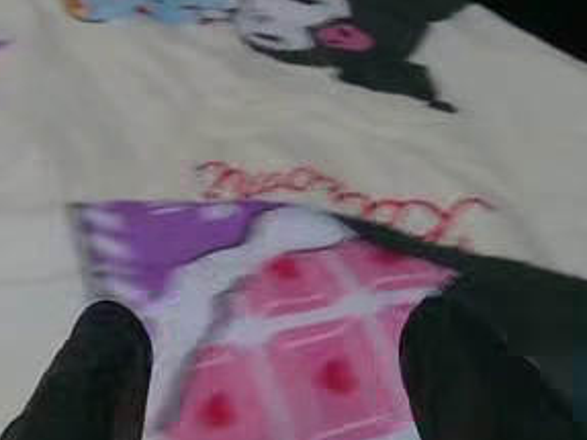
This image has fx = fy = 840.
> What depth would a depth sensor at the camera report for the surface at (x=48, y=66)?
Roughly 50.4 cm.
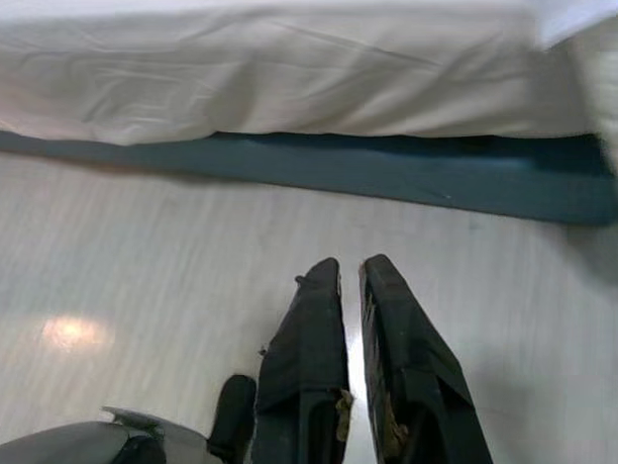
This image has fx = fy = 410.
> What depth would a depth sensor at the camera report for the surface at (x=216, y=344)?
Roughly 72.9 cm.
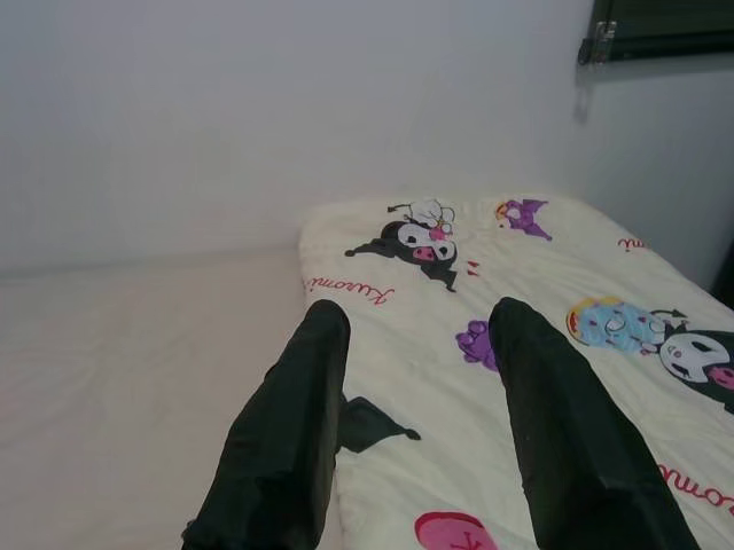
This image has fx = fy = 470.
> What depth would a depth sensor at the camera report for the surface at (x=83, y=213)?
Roughly 87.2 cm.
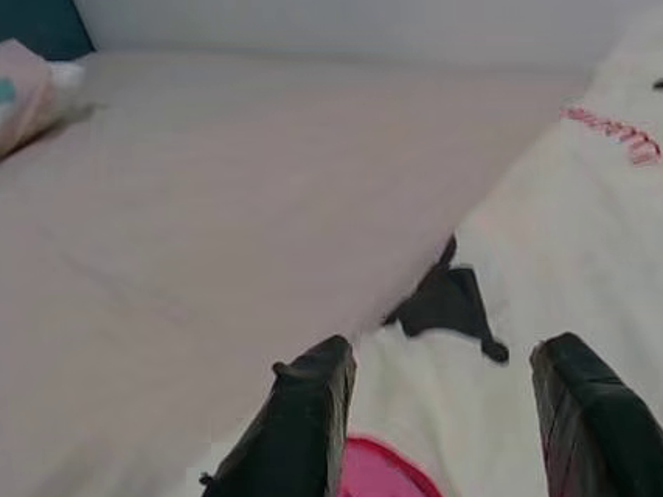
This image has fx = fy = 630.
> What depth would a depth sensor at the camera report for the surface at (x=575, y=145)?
Roughly 54.9 cm.
